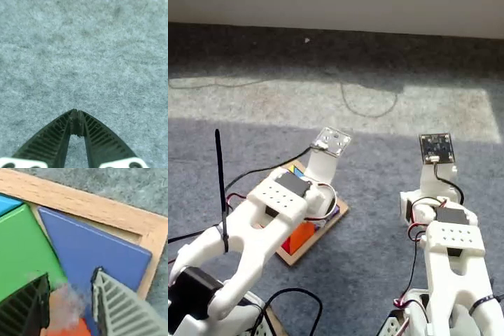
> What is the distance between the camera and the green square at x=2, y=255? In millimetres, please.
129 mm.
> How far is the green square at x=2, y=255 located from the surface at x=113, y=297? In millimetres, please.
47 mm.
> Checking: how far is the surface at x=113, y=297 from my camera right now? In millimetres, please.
113 mm.
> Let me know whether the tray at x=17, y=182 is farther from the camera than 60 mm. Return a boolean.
True
